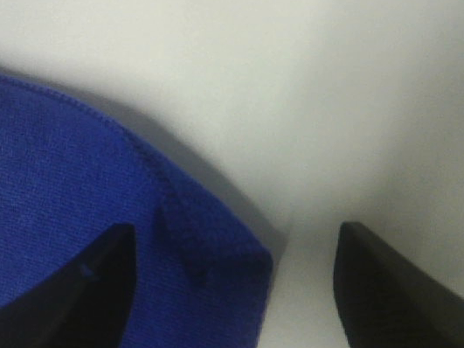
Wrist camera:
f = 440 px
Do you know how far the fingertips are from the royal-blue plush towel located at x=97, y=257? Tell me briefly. I estimate 4 centimeters.
